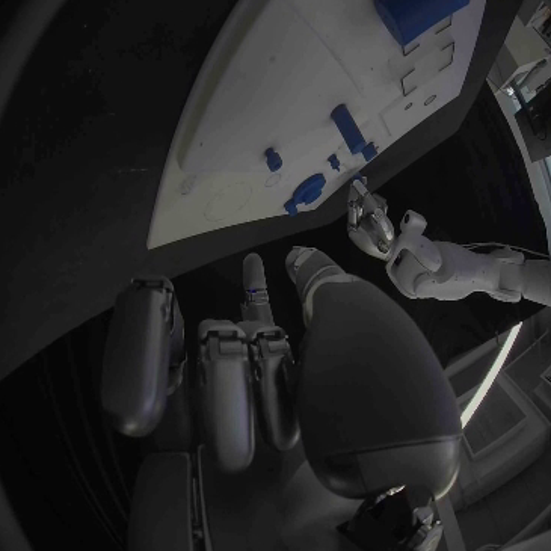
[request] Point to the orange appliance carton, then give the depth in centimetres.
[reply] I can't see the orange appliance carton here.
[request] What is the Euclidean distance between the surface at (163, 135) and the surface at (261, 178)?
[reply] Around 13.1 cm.
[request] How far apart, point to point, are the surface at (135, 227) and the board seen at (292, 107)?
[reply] Around 16.4 cm.
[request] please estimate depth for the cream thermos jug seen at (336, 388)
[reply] I can't see the cream thermos jug here.
